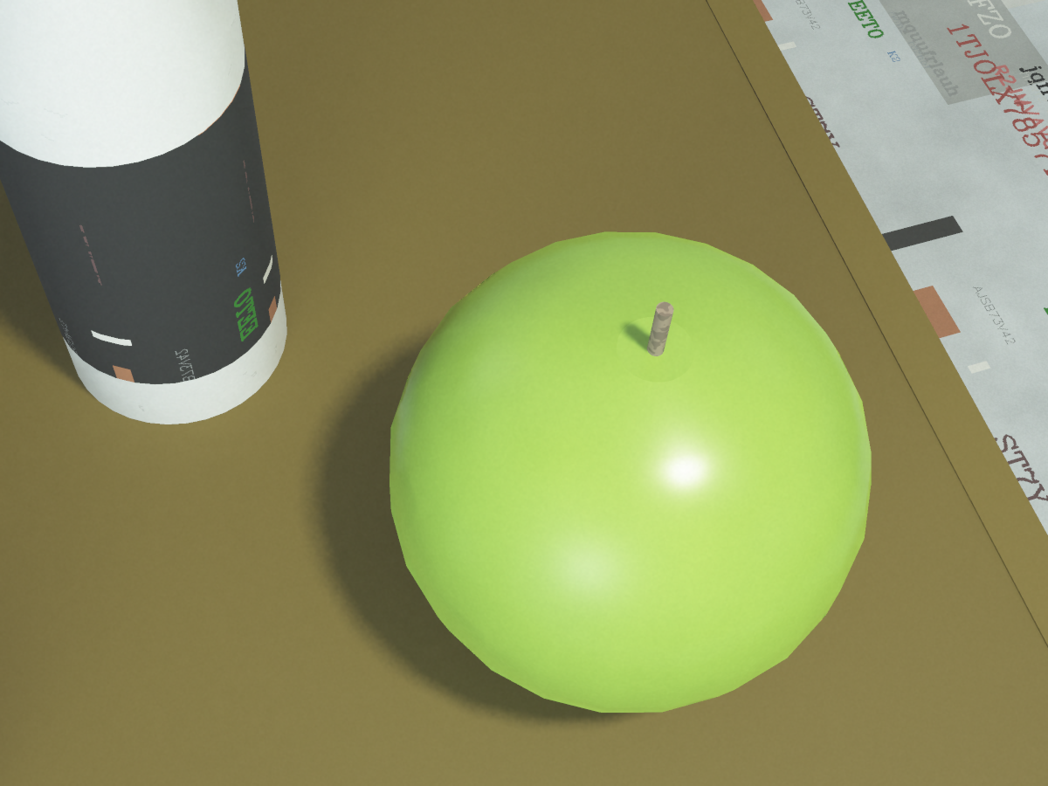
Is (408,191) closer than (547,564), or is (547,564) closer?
(547,564)

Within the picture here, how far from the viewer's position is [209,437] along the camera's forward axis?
28.3cm

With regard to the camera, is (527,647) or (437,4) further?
(437,4)

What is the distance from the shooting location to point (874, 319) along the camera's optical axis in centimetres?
30.6

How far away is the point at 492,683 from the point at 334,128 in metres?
0.136

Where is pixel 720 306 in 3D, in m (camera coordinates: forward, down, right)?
(0.218, -0.013, 0.030)

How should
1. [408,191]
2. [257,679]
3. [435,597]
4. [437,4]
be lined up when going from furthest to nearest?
1. [437,4]
2. [408,191]
3. [257,679]
4. [435,597]

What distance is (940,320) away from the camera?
22.59 inches

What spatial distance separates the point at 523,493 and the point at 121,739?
94mm

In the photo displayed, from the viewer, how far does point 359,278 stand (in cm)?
30.5

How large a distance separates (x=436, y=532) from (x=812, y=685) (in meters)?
0.086

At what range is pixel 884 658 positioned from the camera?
266 millimetres

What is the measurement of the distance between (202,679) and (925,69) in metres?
0.496

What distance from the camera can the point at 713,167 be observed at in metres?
0.326

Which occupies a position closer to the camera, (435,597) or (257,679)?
(435,597)

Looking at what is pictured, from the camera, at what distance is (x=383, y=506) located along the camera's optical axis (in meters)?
0.277

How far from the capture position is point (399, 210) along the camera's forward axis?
31.5 cm

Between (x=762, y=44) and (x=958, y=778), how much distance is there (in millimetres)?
178

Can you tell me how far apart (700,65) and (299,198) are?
0.101 m

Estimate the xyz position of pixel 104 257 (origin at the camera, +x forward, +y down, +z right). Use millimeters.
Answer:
(238, -22, -69)

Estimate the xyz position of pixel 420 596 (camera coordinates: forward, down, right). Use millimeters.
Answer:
(268, 38, -19)

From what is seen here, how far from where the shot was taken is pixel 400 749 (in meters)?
0.252

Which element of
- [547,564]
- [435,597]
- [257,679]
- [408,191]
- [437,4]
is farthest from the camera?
[437,4]
